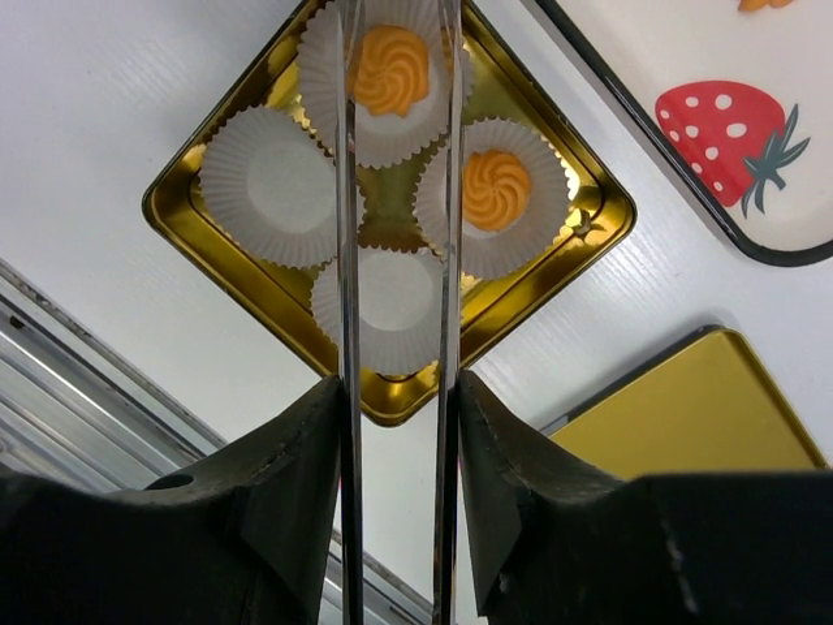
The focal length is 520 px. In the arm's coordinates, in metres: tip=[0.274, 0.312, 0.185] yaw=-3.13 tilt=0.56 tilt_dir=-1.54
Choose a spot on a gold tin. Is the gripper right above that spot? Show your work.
Gold tin: pixel (270, 292)
Going straight down, the gripper lands at: (411, 276)
Gap right in the image ≈ -0.078 m
Gap up in the image ≈ -0.009 m
Image right, in the arm's axes = (cos(yaw), sin(yaw)) = (cos(-3.13), sin(-3.13)) = (-1.000, -0.012)
Image up, in the arm's axes = (-sin(yaw), cos(yaw)) = (0.012, -1.000)
Move = gap right × image right + gap up × image up = -0.078 × (-1.000, -0.012) + (-0.009) × (0.012, -1.000) = (0.078, 0.010) m
Target = tip + move = (0.274, 0.312) + (0.078, 0.010) = (0.352, 0.322) m
Length of the move = √(0.078² + 0.010²) = 0.079 m
Lined up (within 0.02 m)? 0.079 ≥ 0.02, so no
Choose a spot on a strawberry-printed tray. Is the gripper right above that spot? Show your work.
Strawberry-printed tray: pixel (724, 81)
Going straight down, the gripper lands at: (411, 276)
Gap right in the image ≈ 0.159 m
Gap up in the image ≈ 0.097 m
Image right, in the arm's axes = (cos(yaw), sin(yaw)) = (cos(-3.13), sin(-3.13)) = (-1.000, -0.012)
Image up, in the arm's axes = (-sin(yaw), cos(yaw)) = (0.012, -1.000)
Move = gap right × image right + gap up × image up = 0.159 × (-1.000, -0.012) + 0.097 × (0.012, -1.000) = (-0.158, -0.099) m
Target = tip + move = (0.274, 0.312) + (-0.158, -0.099) = (0.116, 0.213) m
Length of the move = √((-0.158)² + (-0.099)²) = 0.186 m
Lined up (within 0.02 m)? 0.186 ≥ 0.02, so no
